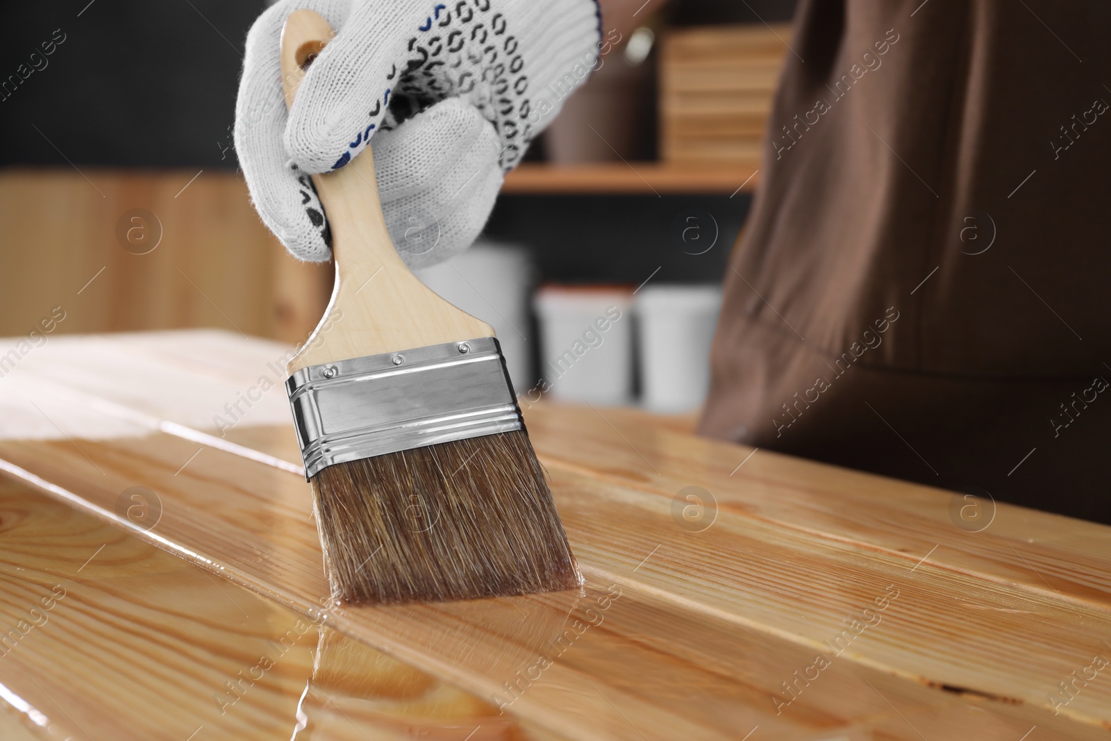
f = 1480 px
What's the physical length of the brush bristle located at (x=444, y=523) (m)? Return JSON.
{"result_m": 0.079}
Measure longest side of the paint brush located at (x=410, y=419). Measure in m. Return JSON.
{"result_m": 0.200}
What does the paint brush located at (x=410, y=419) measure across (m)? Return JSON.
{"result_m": 0.071}
